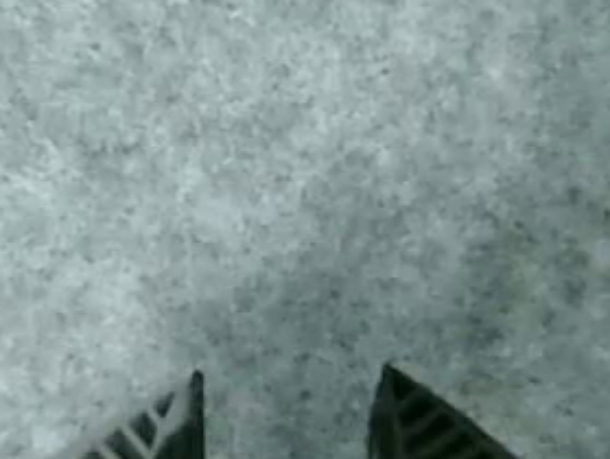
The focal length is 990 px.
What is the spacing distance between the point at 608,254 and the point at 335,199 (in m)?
0.038

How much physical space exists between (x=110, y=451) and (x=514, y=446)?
0.197ft

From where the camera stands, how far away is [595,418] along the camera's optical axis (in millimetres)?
141

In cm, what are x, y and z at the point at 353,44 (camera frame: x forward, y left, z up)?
(13.0, -0.6, 2.4)

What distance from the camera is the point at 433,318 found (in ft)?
0.449

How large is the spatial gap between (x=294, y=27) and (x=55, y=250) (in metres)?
0.043

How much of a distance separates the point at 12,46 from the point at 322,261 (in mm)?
49

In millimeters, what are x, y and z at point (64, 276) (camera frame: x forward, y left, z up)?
(130, 32, -6)

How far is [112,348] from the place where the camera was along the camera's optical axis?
0.434 ft

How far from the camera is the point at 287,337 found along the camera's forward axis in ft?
0.443

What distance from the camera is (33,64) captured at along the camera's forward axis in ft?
0.412

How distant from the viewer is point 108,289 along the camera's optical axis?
0.131 metres

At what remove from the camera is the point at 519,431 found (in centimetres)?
14.0

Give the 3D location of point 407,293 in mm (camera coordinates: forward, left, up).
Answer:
(136, -14, -9)

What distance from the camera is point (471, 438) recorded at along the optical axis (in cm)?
11.0

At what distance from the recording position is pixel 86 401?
13.3 cm

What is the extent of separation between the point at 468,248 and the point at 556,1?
35 mm

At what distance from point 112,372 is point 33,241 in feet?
0.067
